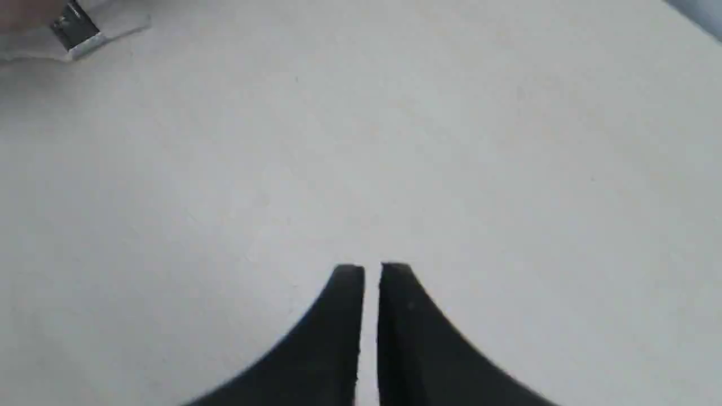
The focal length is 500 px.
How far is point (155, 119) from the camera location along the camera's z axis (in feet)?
1.21

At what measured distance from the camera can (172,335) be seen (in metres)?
0.32

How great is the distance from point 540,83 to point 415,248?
170 mm

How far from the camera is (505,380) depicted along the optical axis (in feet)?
0.23

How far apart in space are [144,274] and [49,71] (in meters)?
0.18

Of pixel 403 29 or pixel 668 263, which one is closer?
pixel 668 263

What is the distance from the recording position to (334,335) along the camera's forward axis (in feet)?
0.27

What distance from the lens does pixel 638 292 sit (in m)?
0.34

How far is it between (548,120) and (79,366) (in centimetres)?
35.9

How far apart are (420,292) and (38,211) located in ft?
1.09

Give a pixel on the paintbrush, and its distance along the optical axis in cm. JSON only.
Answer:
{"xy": [75, 31], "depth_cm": 38.4}

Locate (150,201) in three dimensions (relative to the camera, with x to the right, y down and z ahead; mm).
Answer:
(-144, 7, 347)

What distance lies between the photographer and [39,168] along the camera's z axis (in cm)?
35.2

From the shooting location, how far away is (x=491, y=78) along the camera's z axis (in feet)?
1.30

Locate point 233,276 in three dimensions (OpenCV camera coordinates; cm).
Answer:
(-8.4, 5.6, 33.1)

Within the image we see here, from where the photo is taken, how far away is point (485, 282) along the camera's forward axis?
0.34 m

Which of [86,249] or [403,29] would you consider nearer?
[86,249]
